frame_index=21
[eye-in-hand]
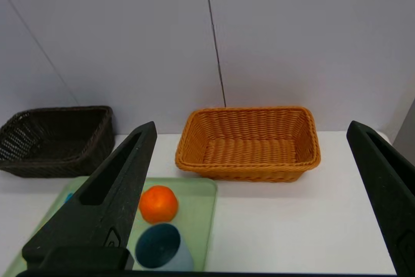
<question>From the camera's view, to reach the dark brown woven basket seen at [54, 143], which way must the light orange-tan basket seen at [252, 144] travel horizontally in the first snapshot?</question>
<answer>left</answer>
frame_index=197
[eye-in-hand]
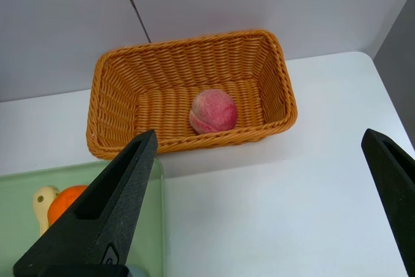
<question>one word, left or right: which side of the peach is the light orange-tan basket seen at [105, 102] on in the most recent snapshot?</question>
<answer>left</answer>
